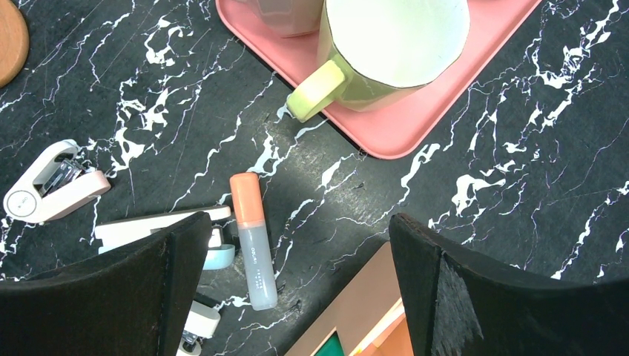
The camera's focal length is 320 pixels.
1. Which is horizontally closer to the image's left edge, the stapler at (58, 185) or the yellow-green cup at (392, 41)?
The stapler
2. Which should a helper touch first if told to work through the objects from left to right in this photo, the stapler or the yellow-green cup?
The stapler
